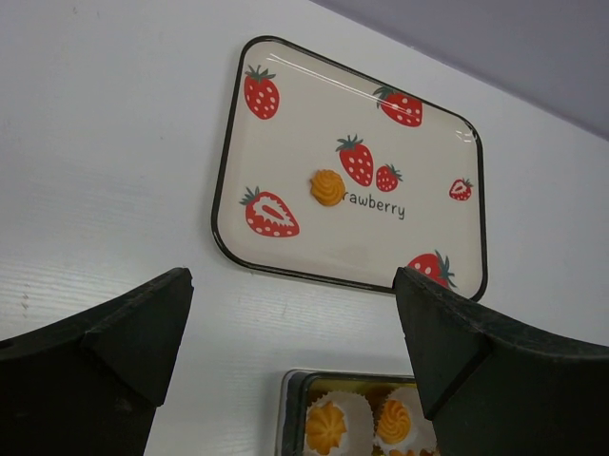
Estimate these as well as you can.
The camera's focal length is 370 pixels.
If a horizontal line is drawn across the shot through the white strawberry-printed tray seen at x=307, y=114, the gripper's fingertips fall below it.
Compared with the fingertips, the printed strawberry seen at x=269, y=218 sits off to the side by 3.1cm left.
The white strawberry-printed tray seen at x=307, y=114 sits 31.5cm from the gripper's fingertips.
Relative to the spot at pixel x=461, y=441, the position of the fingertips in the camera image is higher.
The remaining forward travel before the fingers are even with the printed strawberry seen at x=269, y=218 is 16.8cm.
